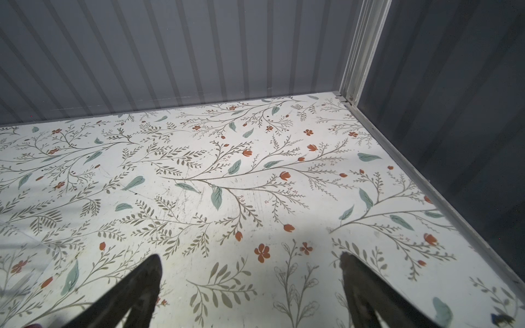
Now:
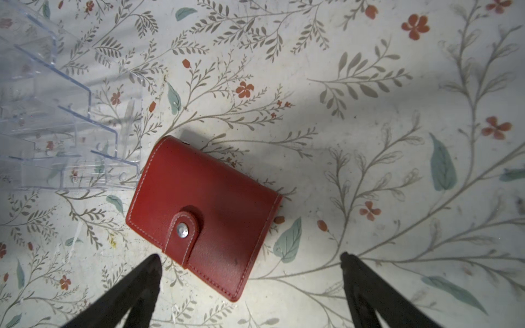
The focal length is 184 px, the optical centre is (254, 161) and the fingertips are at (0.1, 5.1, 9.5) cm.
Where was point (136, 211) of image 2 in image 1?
out of view
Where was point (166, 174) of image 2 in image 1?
out of view
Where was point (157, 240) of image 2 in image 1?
out of view
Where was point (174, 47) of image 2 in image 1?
[100, 230]
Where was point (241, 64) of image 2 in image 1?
[143, 256]
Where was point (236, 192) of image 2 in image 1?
out of view
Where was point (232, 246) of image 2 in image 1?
out of view
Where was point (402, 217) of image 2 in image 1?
out of view
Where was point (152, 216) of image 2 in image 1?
out of view
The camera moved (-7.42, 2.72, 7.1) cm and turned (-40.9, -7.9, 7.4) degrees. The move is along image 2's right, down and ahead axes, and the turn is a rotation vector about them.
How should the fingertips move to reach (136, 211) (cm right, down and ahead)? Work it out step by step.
Match in image 1: out of view, so can't triangulate
Depth ≈ 13.6 cm
Right of the camera ≈ -8.7 cm
Down from the camera ≈ 3.5 cm
Offset = (right, down, depth) - fingertips = (-8.7, 3.5, 13.6) - (0.1, 5.1, 9.5) = (-8.8, -1.6, 4.1) cm
Would closing now pinch that exact spot? no
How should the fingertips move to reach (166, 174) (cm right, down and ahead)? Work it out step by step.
Match in image 1: out of view, so can't triangulate
Depth ≈ 13.3 cm
Right of the camera = (x - centre x) · depth / focal length = (166 - 254) · 13.3 / 184 = -6.4 cm
Down from the camera = (y - centre y) · depth / focal length = (174 - 161) · 13.3 / 184 = 0.9 cm
Offset = (right, down, depth) - fingertips = (-6.4, 0.9, 13.3) - (0.1, 5.1, 9.5) = (-6.5, -4.2, 3.8) cm
Would closing now pinch that exact spot? no
